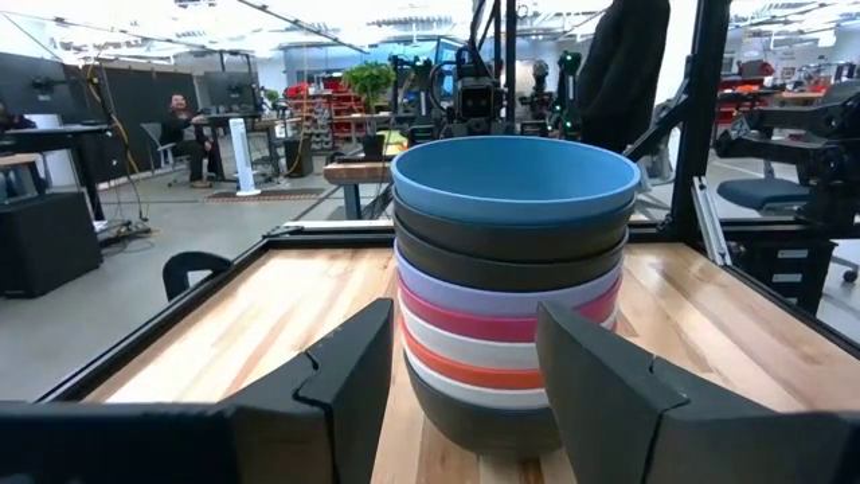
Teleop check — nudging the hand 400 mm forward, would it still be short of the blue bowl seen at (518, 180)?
No
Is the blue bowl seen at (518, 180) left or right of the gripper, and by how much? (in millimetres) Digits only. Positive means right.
54
